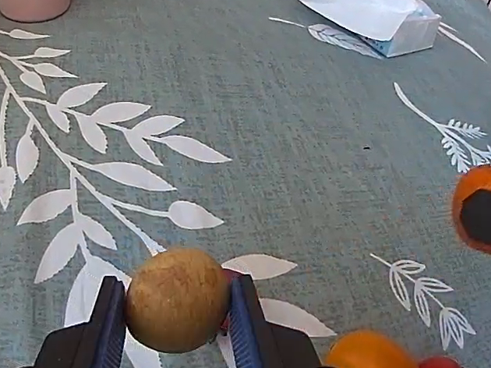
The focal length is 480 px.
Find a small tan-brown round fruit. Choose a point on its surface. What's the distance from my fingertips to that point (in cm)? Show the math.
Where the fingertips would meet: pixel (175, 293), depth ≈ 13.1 cm
Small tan-brown round fruit: pixel (173, 308), depth ≈ 11.0 cm
Ahead = object depth − fingertip depth = 11.0 − 13.1 = -2.1 cm
Right of the fingertips ≈ -0.1 cm
Down from the fingertips ≈ -0.2 cm
Total distance = √(ahead² + right² + down²) = √((-2.1)² + (-0.1)² + (-0.2)²) = 2.1 cm
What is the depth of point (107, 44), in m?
0.353
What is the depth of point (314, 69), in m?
0.373
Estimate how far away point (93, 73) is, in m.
0.327
